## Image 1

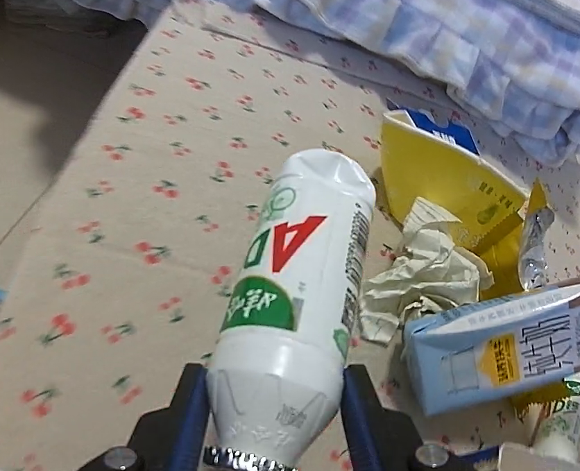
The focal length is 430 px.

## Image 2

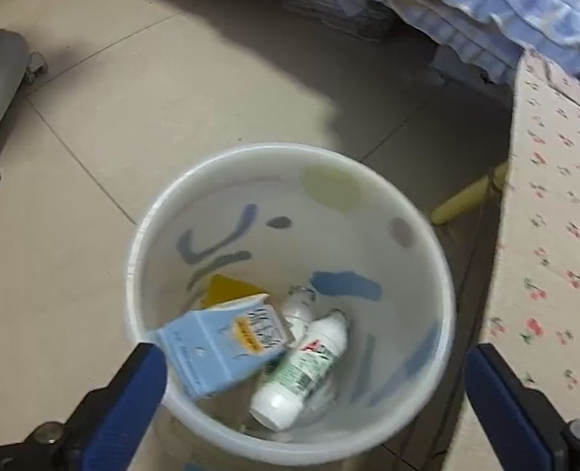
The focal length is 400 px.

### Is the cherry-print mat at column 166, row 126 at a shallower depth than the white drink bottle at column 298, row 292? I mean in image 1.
no

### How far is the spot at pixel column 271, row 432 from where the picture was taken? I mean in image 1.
approximately 9.6 centimetres

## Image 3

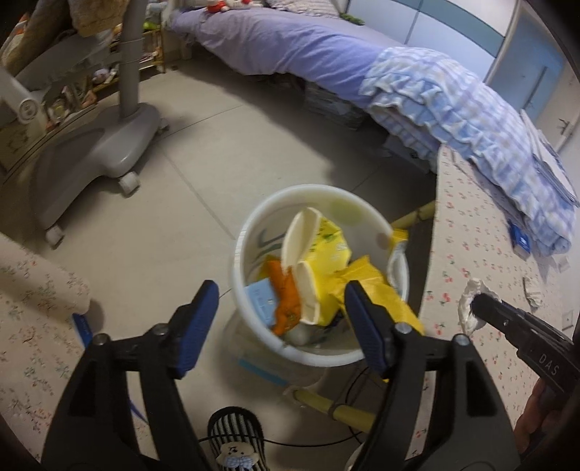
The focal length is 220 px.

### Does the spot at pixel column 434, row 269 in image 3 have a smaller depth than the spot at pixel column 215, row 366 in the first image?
no

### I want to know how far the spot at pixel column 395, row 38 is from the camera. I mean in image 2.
approximately 89.5 centimetres

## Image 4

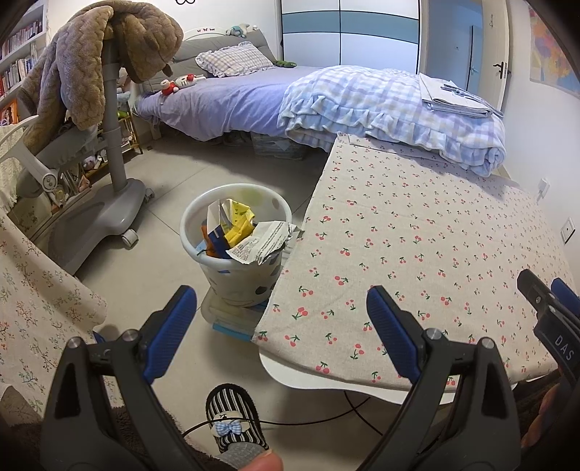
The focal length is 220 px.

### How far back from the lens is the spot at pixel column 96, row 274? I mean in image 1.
approximately 20.1 centimetres

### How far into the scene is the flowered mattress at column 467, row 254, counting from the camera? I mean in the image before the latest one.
approximately 23.1 centimetres

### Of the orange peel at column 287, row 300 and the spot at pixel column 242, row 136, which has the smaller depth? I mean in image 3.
the orange peel at column 287, row 300

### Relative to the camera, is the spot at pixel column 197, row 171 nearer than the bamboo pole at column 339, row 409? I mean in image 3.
no

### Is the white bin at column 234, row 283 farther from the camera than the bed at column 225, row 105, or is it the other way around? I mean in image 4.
the bed

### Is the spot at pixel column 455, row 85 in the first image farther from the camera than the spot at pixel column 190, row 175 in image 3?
no

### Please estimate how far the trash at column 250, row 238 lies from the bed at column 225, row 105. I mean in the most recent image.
approximately 81.0 centimetres

